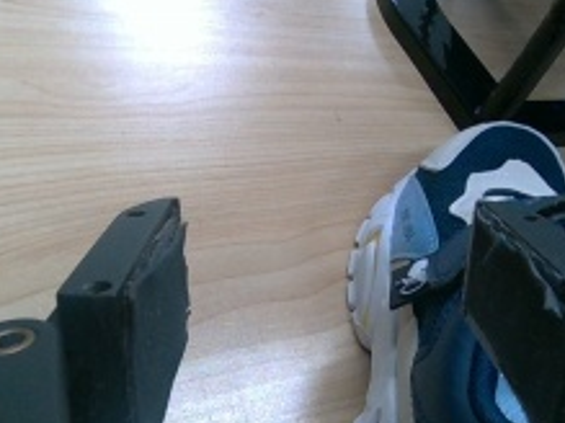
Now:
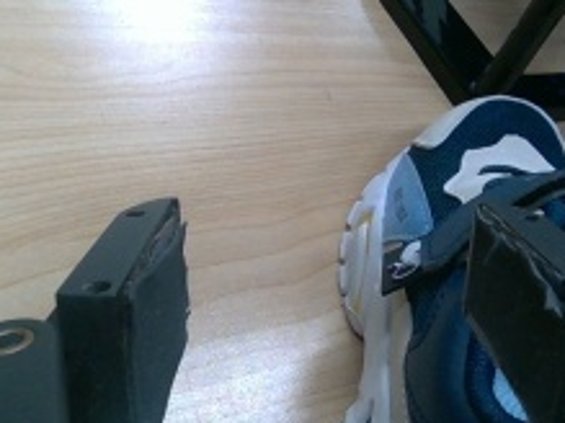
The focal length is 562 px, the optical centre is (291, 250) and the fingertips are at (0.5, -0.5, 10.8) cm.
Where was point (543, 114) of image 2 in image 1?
[545, 140]
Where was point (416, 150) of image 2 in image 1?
[423, 173]
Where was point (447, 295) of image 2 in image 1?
[452, 310]
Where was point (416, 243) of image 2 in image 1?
[423, 261]
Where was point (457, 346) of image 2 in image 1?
[462, 358]
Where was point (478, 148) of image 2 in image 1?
[483, 171]
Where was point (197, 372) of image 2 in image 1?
[210, 380]
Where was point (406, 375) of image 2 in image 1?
[413, 385]
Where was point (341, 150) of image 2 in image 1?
[350, 171]
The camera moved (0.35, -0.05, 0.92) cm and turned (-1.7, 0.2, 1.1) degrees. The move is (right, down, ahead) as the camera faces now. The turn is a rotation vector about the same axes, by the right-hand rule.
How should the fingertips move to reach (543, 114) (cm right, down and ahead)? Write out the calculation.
Match in image 1: (545, 140)
Lens distortion: small
Without the rotation = (545, 140) rotated by (1.7, -0.2, -1.1) degrees = (542, 118)
Disparity in y = 118 - 114 = 4 px, too small to triangulate
Estimated depth ≈ 23.7 cm
Right of the camera = (x - centre x) × depth / focal length = (543 - 291) × 23.7 / 562 = 10.6 cm
Down from the camera = (y - centre y) × depth / focal length = (114 - 250) × 23.7 / 562 = -5.7 cm
Offset = (right, down, depth) - fingertips = (10.6, -5.7, 23.7) - (0.5, -0.5, 10.8) = (10.1, -5.2, 12.9) cm
Between the fingers? no
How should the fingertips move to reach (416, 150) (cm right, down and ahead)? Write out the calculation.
Match in image 1: (423, 173)
Lens distortion: small
Without the rotation = (423, 173) rotated by (1.7, -0.2, -1.1) degrees = (420, 153)
Disparity in x = 420 - 416 = 4 px, too small to triangulate
Estimated depth ≈ 21.6 cm
Right of the camera = (x - centre x) × depth / focal length = (416 - 291) × 21.6 / 562 = 4.8 cm
Down from the camera = (y - centre y) × depth / focal length = (150 - 250) × 21.6 / 562 = -3.8 cm
Offset = (right, down, depth) - fingertips = (4.8, -3.8, 21.6) - (0.5, -0.5, 10.8) = (4.3, -3.3, 10.8) cm
Between the fingers? no
